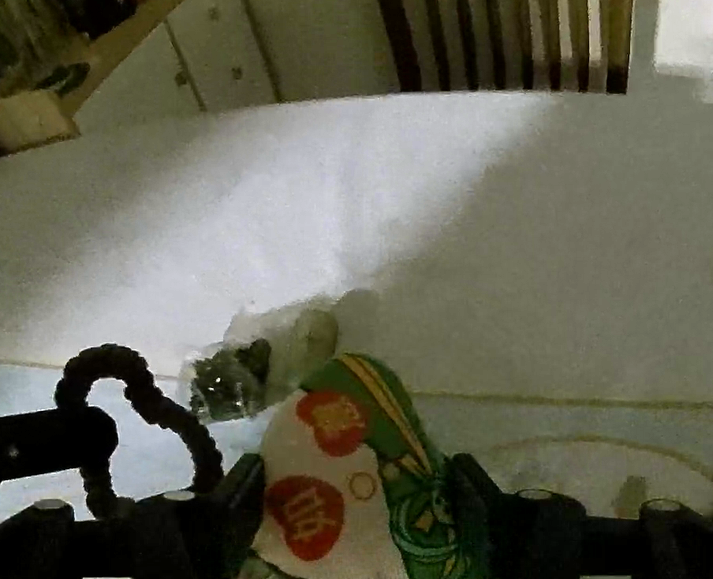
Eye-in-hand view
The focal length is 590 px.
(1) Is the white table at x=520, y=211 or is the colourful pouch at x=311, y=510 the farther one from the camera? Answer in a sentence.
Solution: That's the white table.
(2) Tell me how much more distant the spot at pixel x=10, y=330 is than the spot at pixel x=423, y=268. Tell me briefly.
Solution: Approximately 2.4 in.
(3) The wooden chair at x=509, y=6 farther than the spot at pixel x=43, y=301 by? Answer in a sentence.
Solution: That's about 19.8 in.
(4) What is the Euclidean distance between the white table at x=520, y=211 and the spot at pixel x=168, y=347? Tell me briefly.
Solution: Approximately 9.9 in.
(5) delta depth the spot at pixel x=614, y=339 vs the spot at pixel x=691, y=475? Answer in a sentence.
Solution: The spot at pixel x=614, y=339 is 2.4 in farther back.
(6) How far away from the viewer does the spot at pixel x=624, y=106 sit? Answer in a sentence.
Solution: I'd estimate 17.2 in.
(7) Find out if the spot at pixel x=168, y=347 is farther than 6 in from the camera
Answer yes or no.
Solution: yes
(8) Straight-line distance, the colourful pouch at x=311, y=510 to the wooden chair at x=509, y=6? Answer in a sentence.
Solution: My estimate is 40.5 in.
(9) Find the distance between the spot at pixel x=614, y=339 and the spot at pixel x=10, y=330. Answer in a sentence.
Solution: My estimate is 17.7 in.
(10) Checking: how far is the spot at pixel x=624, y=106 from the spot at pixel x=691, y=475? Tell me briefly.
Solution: Roughly 12.5 in in a straight line.
